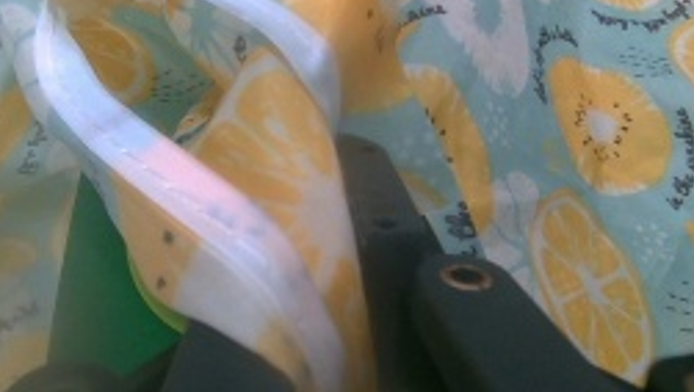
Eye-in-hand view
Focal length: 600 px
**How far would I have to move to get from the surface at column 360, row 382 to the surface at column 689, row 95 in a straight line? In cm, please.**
Roughly 19.2 cm

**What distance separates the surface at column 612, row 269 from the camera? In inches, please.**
Roughly 7.8 in

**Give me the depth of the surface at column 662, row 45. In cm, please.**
Roughly 22.8 cm

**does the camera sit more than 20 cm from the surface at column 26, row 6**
Nope

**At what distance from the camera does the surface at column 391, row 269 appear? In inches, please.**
Roughly 3.2 in

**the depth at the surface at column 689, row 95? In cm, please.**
Roughly 22.0 cm

